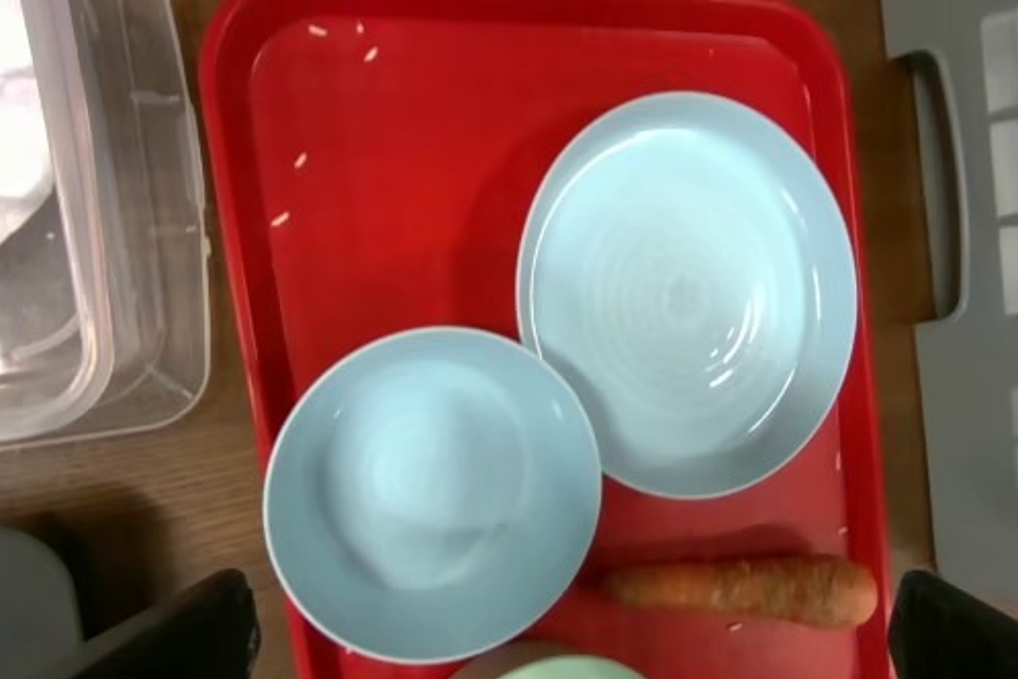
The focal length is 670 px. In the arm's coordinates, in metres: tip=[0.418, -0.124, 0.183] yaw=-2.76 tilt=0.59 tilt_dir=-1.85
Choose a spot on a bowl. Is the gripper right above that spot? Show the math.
Bowl: pixel (436, 473)
Going straight down, the gripper lands at: (400, 449)
Gap right in the image ≈ 0.014 m
Gap up in the image ≈ -0.010 m
Image right, in the arm's axes = (cos(yaw), sin(yaw)) = (cos(-2.76), sin(-2.76)) = (-0.928, -0.372)
Image up, in the arm's axes = (-sin(yaw), cos(yaw)) = (0.372, -0.928)
Move = gap right * image right + gap up * image up = 0.014 * (-0.928, -0.372) + (-0.010) * (0.372, -0.928) = (-0.017, 0.004) m
Goal = tip + move = (0.418, -0.124) + (-0.017, 0.004) = (0.401, -0.120) m
Length of the move = sqrt((-0.017)^2 + 0.004^2) = 0.017 m
Lined up (within 0.02 m)? 0.017 < 0.02, so yes
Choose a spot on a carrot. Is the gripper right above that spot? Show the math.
Carrot: pixel (816, 592)
Going straight down, the gripper lands at: (400, 449)
Gap right in the image ≈ 0.194 m
Gap up in the image ≈ -0.072 m
Image right, in the arm's axes = (cos(yaw), sin(yaw)) = (cos(-2.76), sin(-2.76)) = (-0.928, -0.372)
Image up, in the arm's axes = (-sin(yaw), cos(yaw)) = (0.372, -0.928)
Move = gap right * image right + gap up * image up = 0.194 * (-0.928, -0.372) + (-0.072) * (0.372, -0.928) = (-0.207, -0.005) m
Goal = tip + move = (0.418, -0.124) + (-0.207, -0.005) = (0.211, -0.129) m
Length of the move = sqrt((-0.207)^2 + (-0.005)^2) = 0.207 m
Lined up (within 0.02 m)? 0.207 >= 0.02, so no
